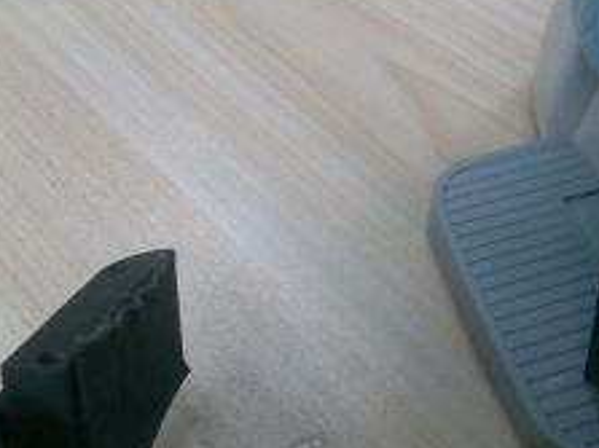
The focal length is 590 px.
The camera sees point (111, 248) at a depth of 5.2 inches.
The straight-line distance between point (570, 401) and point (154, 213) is 3.8 inches.
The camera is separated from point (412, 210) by 5.4 inches.
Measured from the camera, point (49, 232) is 5.3 inches away.
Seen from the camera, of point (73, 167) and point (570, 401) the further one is point (73, 167).
